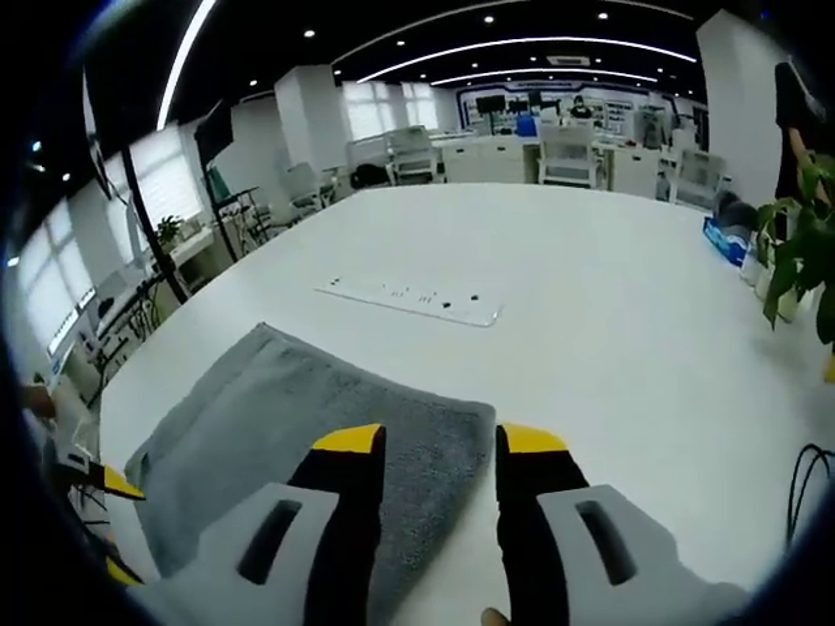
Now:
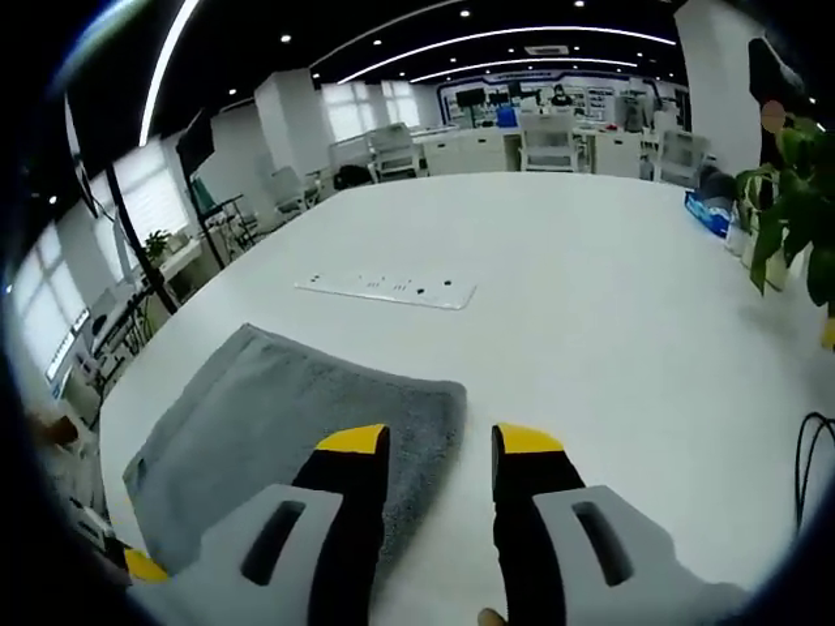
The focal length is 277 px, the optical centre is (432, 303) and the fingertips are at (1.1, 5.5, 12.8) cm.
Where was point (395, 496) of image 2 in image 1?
[423, 512]
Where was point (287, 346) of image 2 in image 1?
[308, 351]
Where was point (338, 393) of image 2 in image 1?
[364, 406]
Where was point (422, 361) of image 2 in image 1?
[450, 379]
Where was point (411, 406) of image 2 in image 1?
[440, 425]
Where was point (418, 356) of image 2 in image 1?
[445, 373]
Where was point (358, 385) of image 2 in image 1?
[385, 400]
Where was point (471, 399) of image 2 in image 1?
[498, 418]
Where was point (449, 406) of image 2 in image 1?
[478, 427]
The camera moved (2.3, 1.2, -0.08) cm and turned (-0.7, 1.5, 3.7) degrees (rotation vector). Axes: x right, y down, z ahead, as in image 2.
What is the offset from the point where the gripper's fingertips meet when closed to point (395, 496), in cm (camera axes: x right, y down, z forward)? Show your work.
Match in image 1: (423, 512)
Lens distortion: too large to triangulate
Depth ≈ 14.9 cm
Right of the camera ≈ -2.4 cm
Down from the camera ≈ 12.7 cm
Offset = (right, down, depth) - fingertips = (-2.4, 12.7, 14.9) - (1.1, 5.5, 12.8) = (-3.5, 7.2, 2.1) cm
Between the fingers? no
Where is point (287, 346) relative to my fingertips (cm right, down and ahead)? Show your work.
Match in image 1: (308, 351)
Lens distortion: too large to triangulate
Depth ≈ 29.0 cm
Right of the camera ≈ -16.9 cm
Down from the camera ≈ 5.0 cm
Offset = (right, down, depth) - fingertips = (-16.9, 5.0, 29.0) - (1.1, 5.5, 12.8) = (-18.0, -0.5, 16.2) cm
Between the fingers? no
